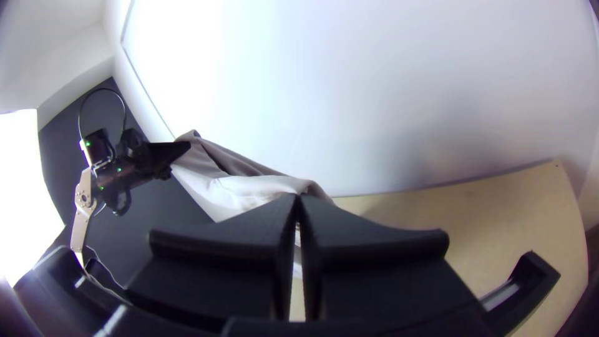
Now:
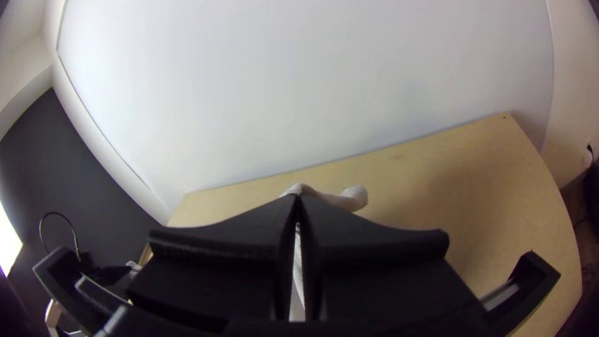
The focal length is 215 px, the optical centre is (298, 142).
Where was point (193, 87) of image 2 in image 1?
[290, 103]
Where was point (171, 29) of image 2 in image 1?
[271, 42]
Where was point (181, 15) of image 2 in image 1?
[285, 31]
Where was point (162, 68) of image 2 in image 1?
[256, 79]
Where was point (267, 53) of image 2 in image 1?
[375, 85]
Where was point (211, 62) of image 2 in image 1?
[315, 82]
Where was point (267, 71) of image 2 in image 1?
[372, 101]
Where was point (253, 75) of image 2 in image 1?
[357, 102]
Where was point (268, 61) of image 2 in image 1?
[375, 92]
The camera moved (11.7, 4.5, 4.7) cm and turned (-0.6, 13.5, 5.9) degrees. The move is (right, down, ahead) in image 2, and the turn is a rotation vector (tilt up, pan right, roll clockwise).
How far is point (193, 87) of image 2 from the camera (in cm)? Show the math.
Same point in image 1: (290, 103)
Lens distortion: too large to triangulate
Depth ≈ 53.0 cm
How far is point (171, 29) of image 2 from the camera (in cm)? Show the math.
Same point in image 1: (271, 42)
Lens distortion: too large to triangulate
Depth ≈ 42.7 cm
